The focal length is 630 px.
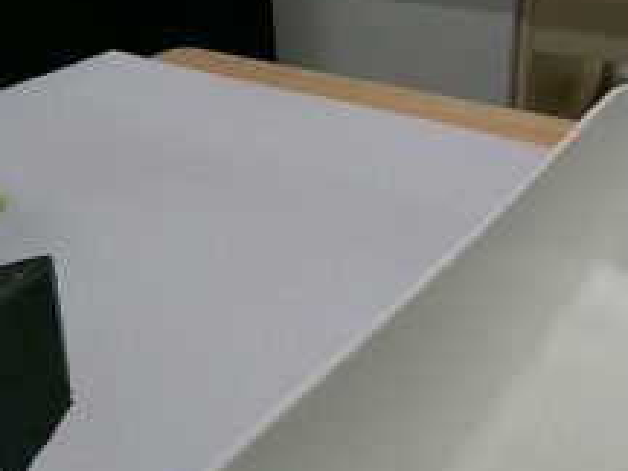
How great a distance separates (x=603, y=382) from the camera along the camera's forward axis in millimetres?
254

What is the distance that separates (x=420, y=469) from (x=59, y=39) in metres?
1.203

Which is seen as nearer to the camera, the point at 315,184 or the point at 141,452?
the point at 141,452

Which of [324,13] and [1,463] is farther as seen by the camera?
[324,13]

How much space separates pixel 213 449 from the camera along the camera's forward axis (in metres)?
0.245

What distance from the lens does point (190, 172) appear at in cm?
44.8

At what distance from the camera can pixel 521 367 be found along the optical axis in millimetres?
256

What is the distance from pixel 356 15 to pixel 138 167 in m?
1.330

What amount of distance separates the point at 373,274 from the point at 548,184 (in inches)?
4.90

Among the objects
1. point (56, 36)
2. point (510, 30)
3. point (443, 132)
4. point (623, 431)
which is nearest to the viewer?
point (623, 431)

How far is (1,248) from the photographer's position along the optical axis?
38.4cm

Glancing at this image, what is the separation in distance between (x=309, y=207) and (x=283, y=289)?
0.264ft

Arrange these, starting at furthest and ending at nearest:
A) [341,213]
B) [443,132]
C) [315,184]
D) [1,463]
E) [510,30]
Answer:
[510,30] > [443,132] > [315,184] > [341,213] > [1,463]

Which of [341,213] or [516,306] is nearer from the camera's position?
[516,306]

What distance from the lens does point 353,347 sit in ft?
0.491

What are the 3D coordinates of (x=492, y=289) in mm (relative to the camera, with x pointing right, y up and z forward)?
(59, -18, 208)

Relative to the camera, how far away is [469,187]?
0.397 metres

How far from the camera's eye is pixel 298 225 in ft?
1.240

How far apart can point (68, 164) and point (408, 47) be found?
1303 mm

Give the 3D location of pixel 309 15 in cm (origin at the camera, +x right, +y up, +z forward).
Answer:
(-1.2, 60.5, 173.6)

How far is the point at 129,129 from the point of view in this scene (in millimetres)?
527

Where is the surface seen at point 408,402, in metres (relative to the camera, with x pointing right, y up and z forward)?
(0.027, -0.048, 0.182)

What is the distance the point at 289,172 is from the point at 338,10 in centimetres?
136.5
